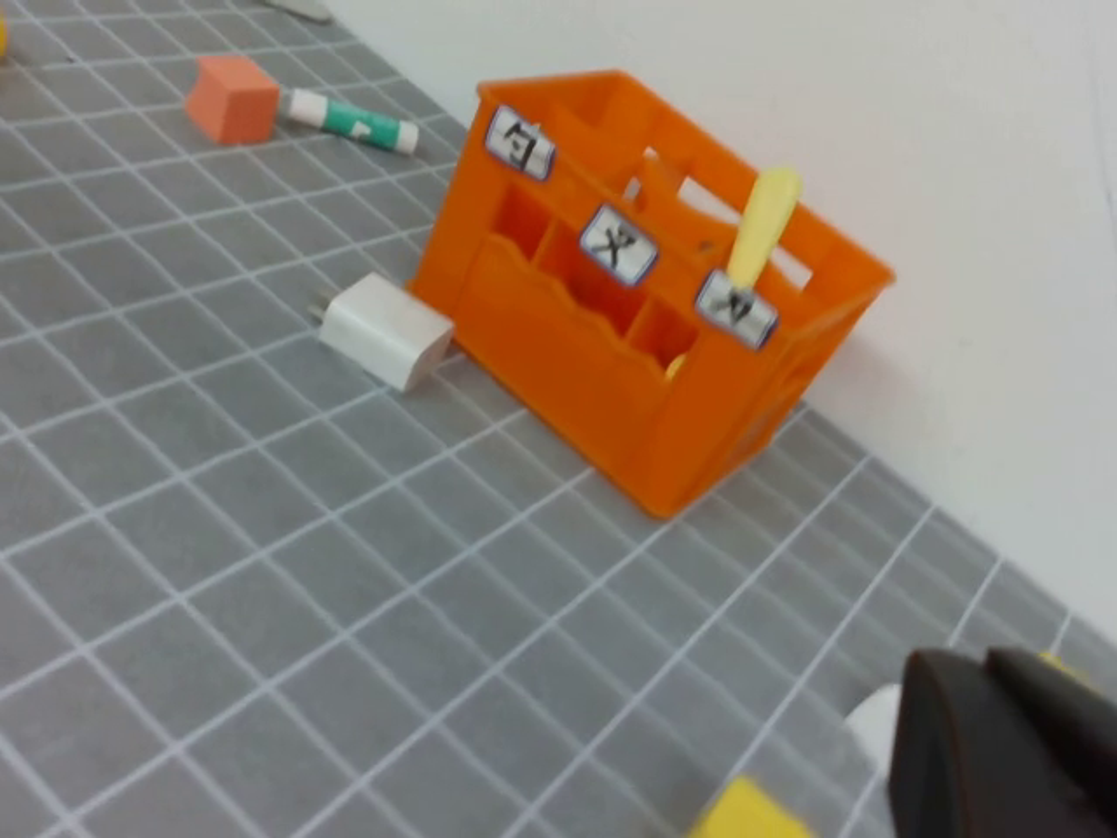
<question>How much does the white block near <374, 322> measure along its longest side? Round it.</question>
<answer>close to 0.06 metres</answer>
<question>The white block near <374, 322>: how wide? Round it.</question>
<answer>Maybe 0.04 metres.</answer>
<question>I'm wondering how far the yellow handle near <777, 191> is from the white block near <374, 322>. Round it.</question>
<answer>Approximately 0.20 metres.</answer>
